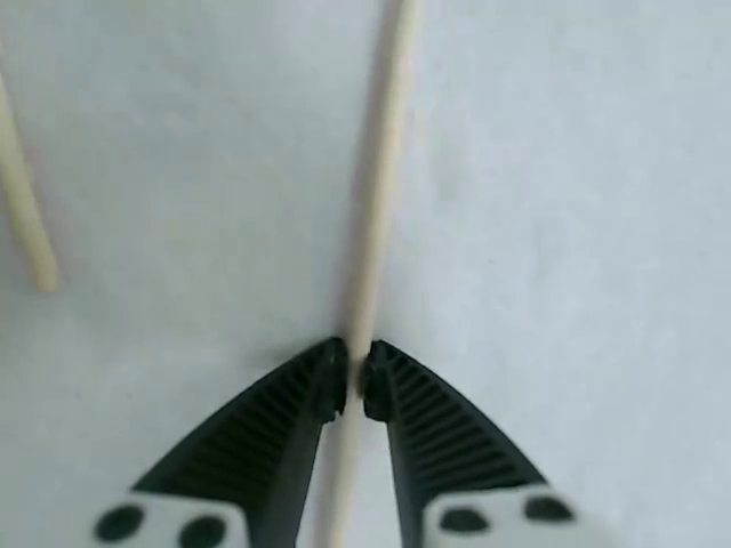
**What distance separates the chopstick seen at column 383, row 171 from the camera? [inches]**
4.8 in

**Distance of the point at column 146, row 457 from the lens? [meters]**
0.145 m

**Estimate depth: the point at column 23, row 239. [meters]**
0.121 m

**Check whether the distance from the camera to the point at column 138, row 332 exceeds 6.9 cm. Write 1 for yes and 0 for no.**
1

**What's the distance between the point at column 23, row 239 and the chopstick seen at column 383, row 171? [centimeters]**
8.5 cm

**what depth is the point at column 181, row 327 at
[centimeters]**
13.2 cm

